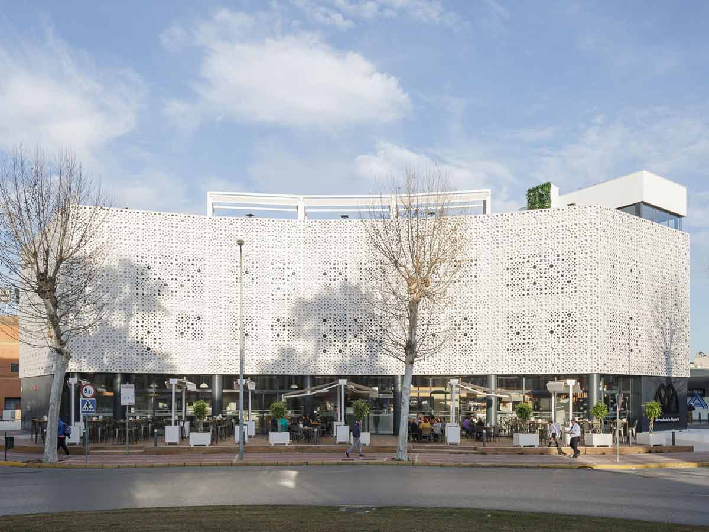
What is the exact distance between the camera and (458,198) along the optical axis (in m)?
43.5

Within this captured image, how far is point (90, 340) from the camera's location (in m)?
40.5

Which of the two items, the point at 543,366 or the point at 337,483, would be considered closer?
the point at 337,483

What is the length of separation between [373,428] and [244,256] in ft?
40.8

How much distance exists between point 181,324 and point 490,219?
18332 mm

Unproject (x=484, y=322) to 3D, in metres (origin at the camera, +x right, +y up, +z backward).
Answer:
(7.26, -3.16, -41.81)

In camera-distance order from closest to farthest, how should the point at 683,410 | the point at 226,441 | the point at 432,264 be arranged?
the point at 432,264 → the point at 226,441 → the point at 683,410

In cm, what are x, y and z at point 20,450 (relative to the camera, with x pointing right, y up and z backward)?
(-1498, -828, -3347)

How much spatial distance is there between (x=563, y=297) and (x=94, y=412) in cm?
2465

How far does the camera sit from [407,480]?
858 inches

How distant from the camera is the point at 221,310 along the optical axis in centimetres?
4231

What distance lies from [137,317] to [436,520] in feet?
101

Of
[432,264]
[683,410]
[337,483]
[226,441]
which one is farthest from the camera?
[683,410]

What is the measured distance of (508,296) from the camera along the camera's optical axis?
136ft

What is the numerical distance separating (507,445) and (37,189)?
2290 cm

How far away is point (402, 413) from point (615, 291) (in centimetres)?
1691

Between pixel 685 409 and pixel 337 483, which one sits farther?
pixel 685 409

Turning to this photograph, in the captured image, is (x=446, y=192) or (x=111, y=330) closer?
(x=446, y=192)

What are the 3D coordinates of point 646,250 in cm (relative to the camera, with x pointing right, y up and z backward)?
(1683, 90, -4300)

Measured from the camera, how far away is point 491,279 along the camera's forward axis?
41875 millimetres

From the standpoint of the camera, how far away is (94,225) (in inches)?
1566

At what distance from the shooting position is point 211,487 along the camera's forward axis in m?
19.7

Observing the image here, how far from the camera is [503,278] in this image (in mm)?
41688
